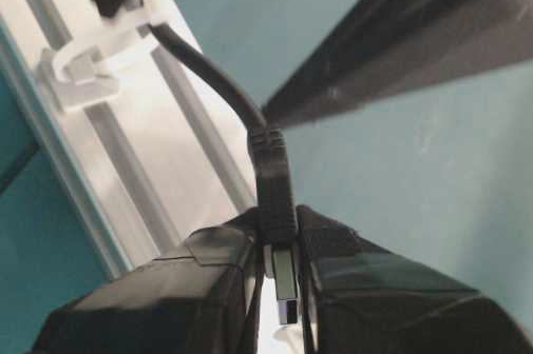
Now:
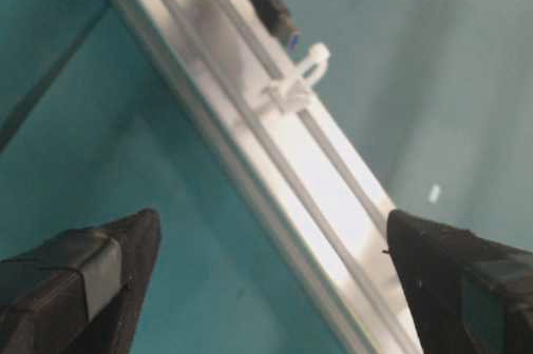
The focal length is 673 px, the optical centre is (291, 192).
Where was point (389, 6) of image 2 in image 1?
[477, 135]
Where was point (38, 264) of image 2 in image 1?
on the gripper
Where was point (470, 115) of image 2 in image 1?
out of view
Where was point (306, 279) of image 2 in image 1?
out of view
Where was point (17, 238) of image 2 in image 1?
out of view
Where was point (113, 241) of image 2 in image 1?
on the gripper
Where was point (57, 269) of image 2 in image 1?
on the gripper
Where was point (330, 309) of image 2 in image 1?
out of view
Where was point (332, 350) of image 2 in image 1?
out of view
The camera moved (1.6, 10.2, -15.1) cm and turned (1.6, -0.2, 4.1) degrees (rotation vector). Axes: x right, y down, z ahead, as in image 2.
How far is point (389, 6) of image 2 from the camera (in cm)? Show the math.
Match in image 1: (477, 135)
Lens distortion: small
Corrected for the turn = (477, 135) rotated by (-1.6, 0.2, -4.1) degrees = (475, 141)
Disparity in y = 141 - 6 = 135 px
Pixels from centre = 141 - 192 = -51 px
Depth = (focal length × move down - pixels from centre × move ahead) / disparity = (673 × 10.2 - (-51) × (-15.1)) / 135 = (6864.6 - 770.1) / 135 = 6094.5 / 135 = 45.1 cm
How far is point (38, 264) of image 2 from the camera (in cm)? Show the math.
Match in image 1: it moves with the camera, so can't triangulate
Depth ≈ 10.7 cm
